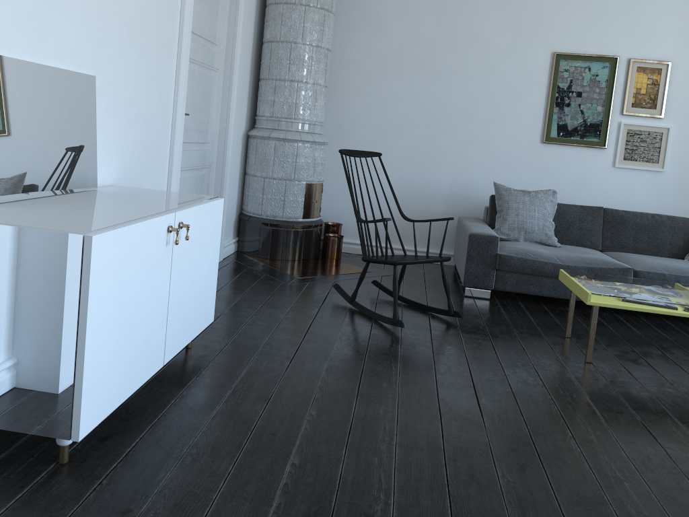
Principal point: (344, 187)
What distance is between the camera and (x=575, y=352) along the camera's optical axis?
3.38m

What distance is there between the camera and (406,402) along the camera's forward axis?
2499mm

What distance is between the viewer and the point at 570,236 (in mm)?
4960

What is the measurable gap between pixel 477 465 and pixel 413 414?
0.39 metres

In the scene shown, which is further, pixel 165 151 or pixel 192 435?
pixel 165 151

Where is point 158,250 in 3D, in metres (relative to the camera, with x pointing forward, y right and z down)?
(2.15, -0.68, 0.23)

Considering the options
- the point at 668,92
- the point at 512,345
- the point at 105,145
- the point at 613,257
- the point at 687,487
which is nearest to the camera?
the point at 687,487

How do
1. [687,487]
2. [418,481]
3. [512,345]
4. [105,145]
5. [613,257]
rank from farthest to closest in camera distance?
[613,257] → [512,345] → [105,145] → [687,487] → [418,481]

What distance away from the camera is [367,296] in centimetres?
413

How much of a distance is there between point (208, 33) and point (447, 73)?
2280 millimetres

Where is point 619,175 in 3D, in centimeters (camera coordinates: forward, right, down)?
(531, 247, -11)

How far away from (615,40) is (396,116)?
6.68ft

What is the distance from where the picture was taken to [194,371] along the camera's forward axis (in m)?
2.59

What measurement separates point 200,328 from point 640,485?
1857mm

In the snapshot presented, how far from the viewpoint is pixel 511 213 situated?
4782 millimetres

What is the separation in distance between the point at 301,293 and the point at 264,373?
4.61 feet

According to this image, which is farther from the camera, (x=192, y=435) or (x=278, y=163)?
(x=278, y=163)

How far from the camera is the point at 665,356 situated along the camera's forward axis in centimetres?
348

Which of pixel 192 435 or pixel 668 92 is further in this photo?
pixel 668 92

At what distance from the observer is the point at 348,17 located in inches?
216

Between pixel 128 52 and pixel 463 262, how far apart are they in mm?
2796

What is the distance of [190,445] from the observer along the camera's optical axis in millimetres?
1998

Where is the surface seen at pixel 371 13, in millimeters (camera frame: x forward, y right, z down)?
(5451, 251, -1606)
